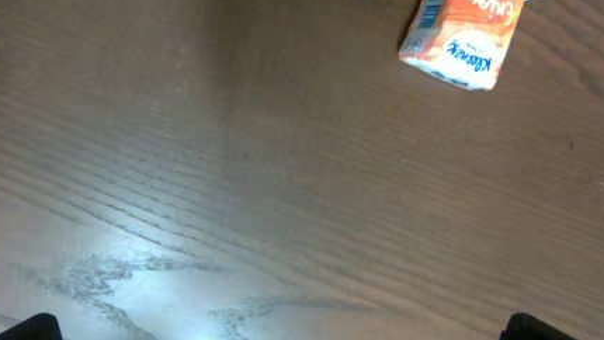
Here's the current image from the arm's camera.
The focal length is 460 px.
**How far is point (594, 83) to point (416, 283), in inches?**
7.1 in.

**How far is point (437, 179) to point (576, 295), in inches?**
5.6 in.

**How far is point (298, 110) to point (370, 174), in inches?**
2.4 in.

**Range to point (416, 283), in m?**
0.308 m.

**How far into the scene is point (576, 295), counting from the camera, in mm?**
336 mm.

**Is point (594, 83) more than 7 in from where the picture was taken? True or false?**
True.

